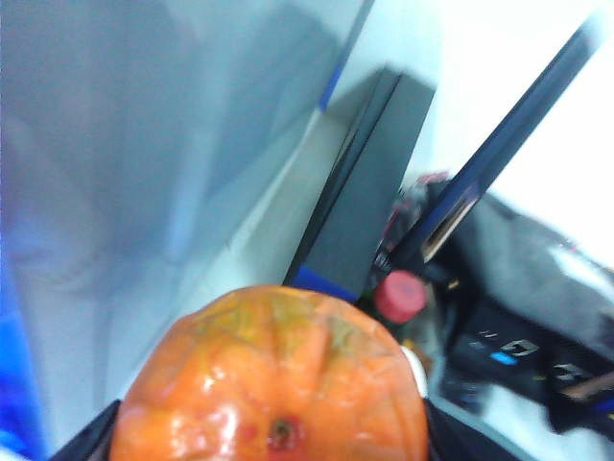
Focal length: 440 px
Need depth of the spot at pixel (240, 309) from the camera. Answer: Depth: 0.094 metres.
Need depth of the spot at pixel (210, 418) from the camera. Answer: Depth: 0.076 metres.
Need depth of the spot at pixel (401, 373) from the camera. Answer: Depth: 0.094 metres.
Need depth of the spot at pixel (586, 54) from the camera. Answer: Depth: 0.208 metres.
